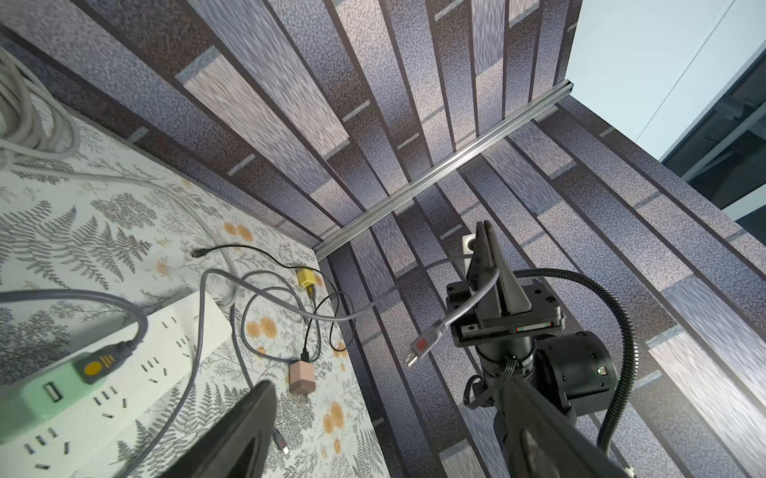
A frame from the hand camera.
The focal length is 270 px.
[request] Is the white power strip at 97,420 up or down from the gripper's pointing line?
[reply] down
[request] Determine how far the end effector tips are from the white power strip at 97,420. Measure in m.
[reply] 0.273 metres
